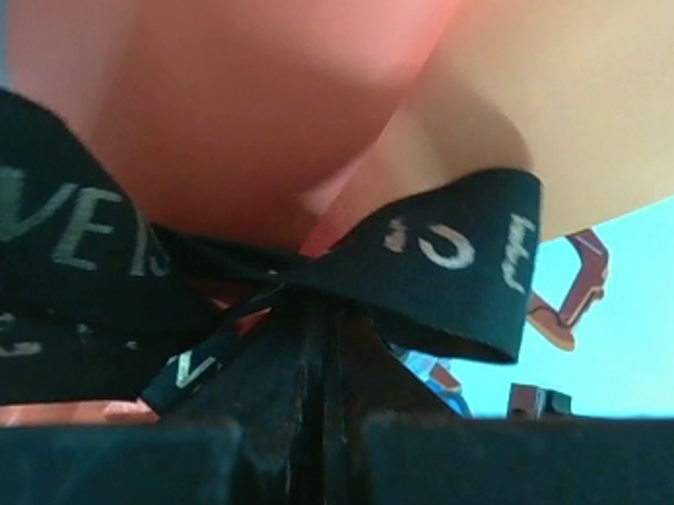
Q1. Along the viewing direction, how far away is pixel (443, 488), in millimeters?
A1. 33mm

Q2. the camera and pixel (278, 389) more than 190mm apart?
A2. nope

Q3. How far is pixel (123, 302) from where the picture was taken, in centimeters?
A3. 10.8cm

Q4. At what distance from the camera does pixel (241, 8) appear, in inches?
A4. 3.8in

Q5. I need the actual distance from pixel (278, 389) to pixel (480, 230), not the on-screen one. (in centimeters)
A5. 3.9cm

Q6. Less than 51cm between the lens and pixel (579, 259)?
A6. nope

